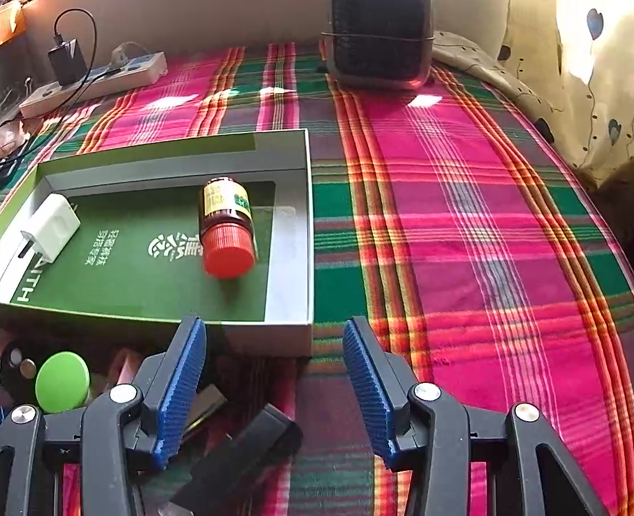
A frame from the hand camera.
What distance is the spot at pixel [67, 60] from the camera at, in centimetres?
35.9 cm

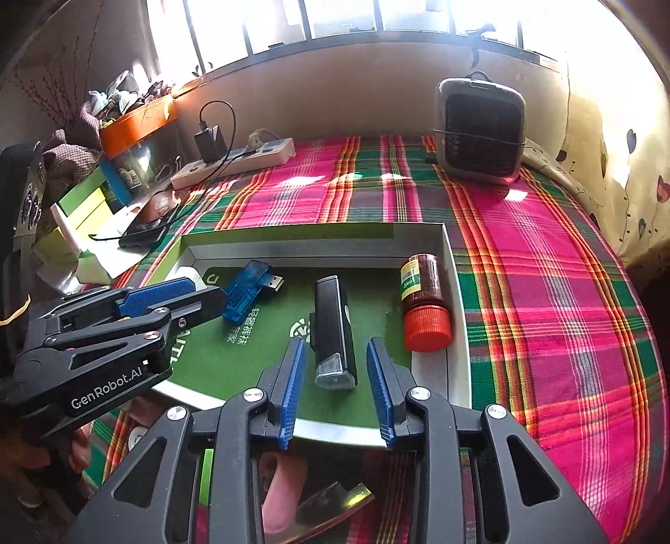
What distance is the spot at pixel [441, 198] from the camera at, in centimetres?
26.0 cm

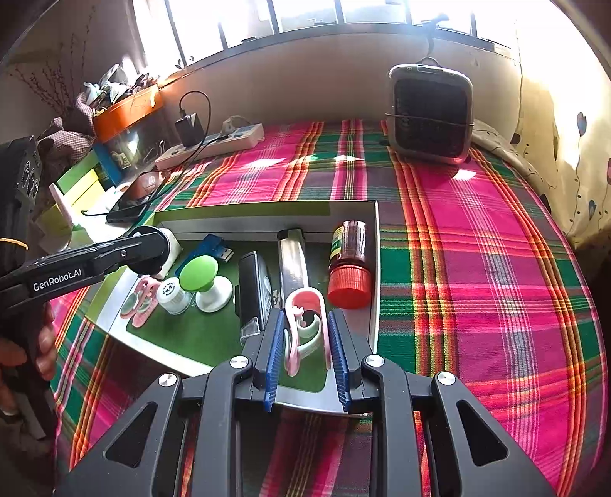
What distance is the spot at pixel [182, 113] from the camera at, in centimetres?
39.7 cm

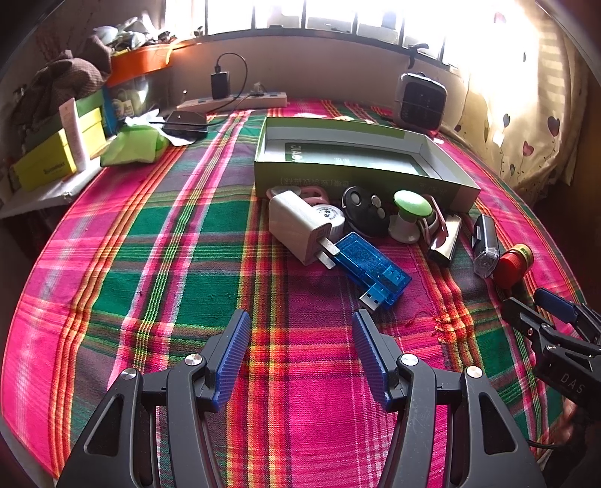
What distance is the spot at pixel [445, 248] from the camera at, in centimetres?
16.0 cm

